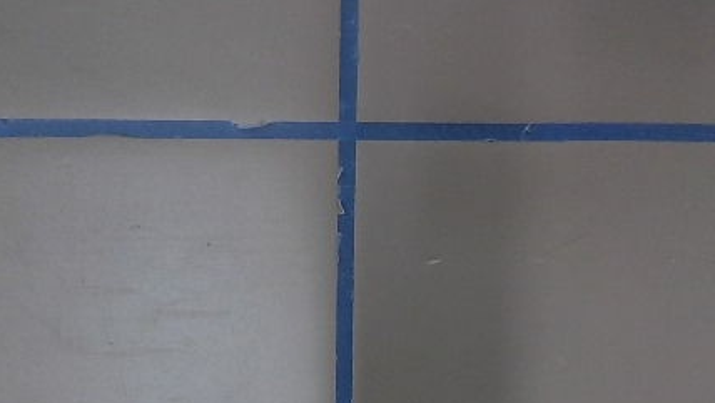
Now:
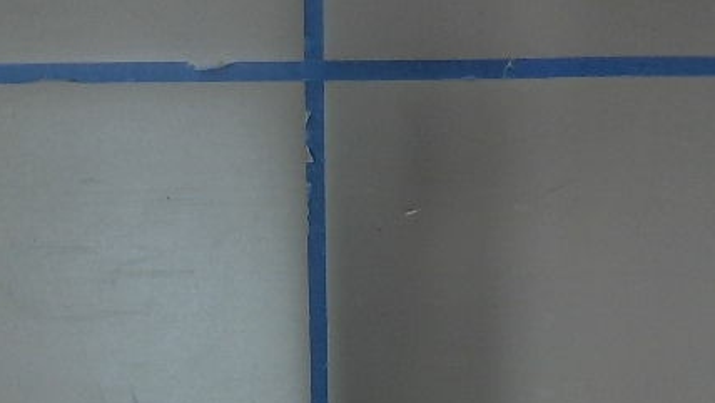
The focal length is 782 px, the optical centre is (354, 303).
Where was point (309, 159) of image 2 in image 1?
[341, 211]
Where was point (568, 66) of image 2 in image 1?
[581, 130]
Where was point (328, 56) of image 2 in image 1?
[360, 118]
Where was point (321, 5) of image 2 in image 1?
[355, 72]
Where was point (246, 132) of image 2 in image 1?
[283, 186]
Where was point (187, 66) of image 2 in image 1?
[231, 124]
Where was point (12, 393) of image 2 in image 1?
out of view
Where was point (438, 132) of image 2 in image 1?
[460, 189]
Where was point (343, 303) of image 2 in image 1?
[368, 345]
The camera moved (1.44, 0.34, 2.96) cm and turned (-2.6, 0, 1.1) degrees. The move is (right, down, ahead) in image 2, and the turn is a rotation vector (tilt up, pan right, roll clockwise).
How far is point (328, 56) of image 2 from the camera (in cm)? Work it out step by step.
Same point in image 1: (360, 118)
Lens distortion: small
With the camera's turn undone = (360, 118) rotated by (2.6, 0, -1.1) degrees = (356, 80)
Shift in x = 356 - 328 = 28 px
Pixels from centre = 356 - 354 = 2 px
Depth = (focal length * move right - pixels from centre * move ahead) / shift = (782 * 1.44 - 2 * 2.96) / 28 = (1126.08 - 5.92) / 28 = 1120.16 / 28 = 40.0 cm
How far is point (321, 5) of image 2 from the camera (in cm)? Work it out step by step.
Same point in image 1: (355, 72)
Lens distortion: small
With the camera's turn undone = (355, 72) rotated by (2.6, 0, -1.1) degrees = (350, 33)
Shift in x = 350 - 321 = 29 px
Pixels from centre = 350 - 354 = -4 px
Depth = (focal length * move right - pixels from centre * move ahead) / shift = (782 * 1.44 - (-4) * 2.96) / 29 = (1126.08 - (-11.84)) / 29 = 1137.92 / 29 = 39.2 cm
